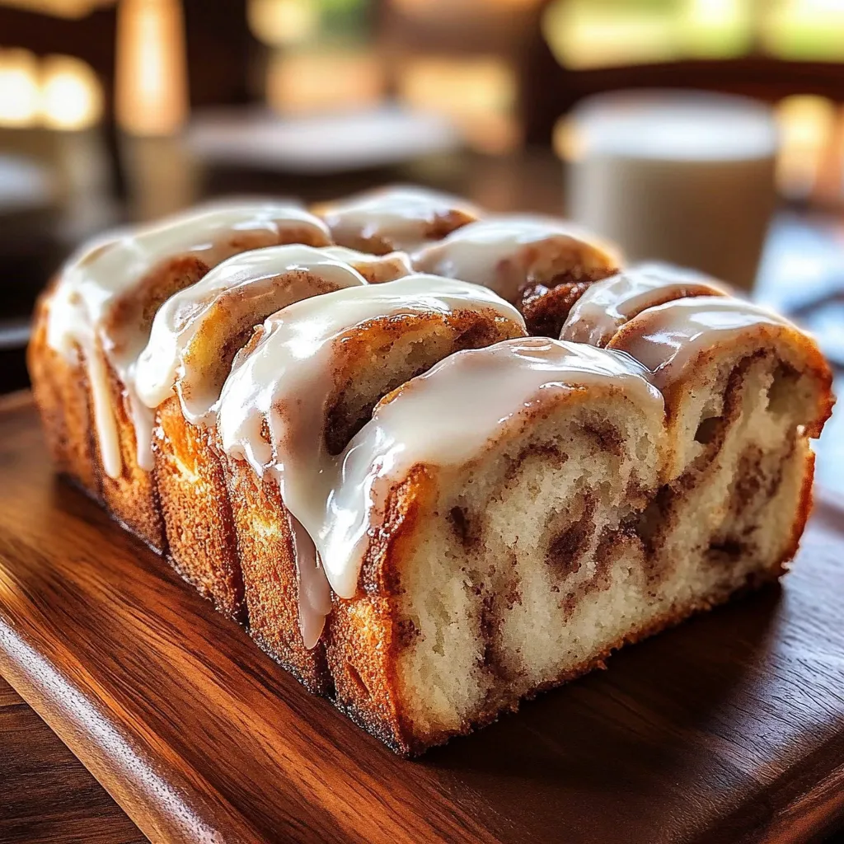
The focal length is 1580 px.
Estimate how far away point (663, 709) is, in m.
0.35
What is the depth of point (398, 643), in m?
0.34
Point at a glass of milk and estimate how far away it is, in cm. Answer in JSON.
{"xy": [676, 176], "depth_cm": 60.8}
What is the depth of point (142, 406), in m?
0.40
